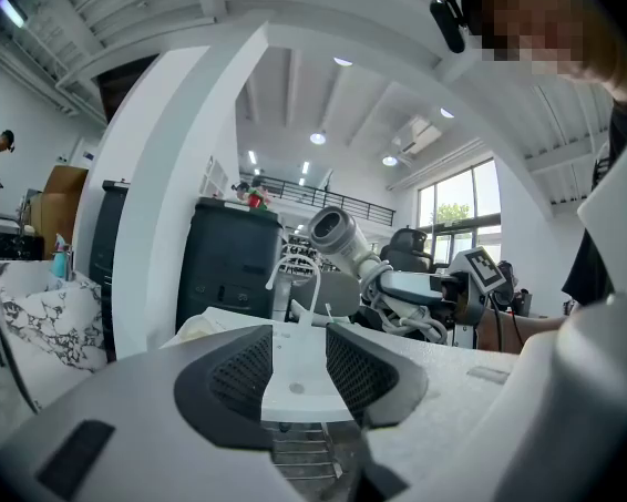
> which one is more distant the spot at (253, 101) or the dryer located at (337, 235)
The spot at (253, 101)
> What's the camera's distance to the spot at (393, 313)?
About 0.2 m
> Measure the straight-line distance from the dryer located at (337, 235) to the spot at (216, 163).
About 2.6 m
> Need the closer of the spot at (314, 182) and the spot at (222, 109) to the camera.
The spot at (222, 109)
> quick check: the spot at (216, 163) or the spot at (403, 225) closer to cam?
The spot at (216, 163)
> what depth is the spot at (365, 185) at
About 6.9 m
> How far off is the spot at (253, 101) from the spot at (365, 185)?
About 5.4 m
